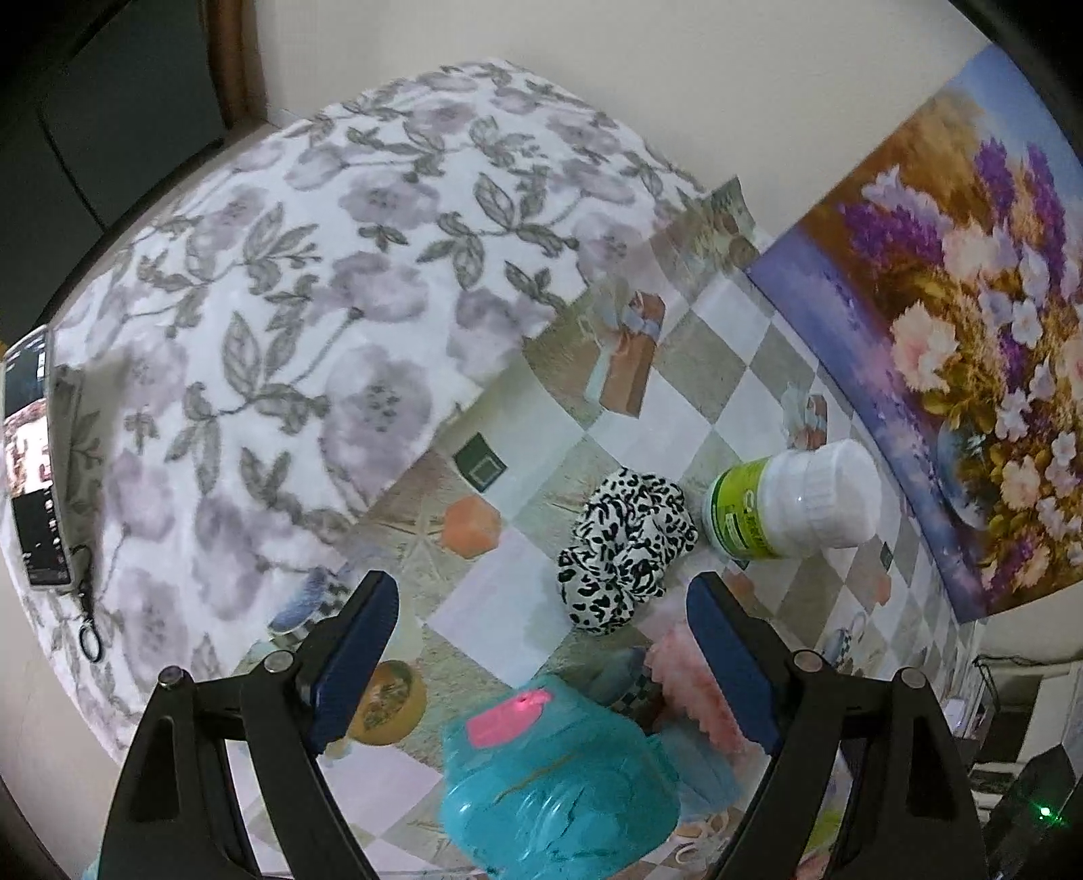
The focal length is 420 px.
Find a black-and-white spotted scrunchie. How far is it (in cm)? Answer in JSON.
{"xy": [627, 542], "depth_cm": 19.0}
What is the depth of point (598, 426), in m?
0.236
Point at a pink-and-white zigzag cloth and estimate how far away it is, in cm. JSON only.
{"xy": [684, 684], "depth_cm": 18.6}
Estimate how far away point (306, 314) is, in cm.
20.6
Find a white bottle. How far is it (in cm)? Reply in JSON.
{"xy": [792, 505], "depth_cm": 17.1}
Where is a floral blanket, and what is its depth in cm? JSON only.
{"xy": [271, 305], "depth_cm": 20.1}
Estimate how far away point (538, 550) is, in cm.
21.4
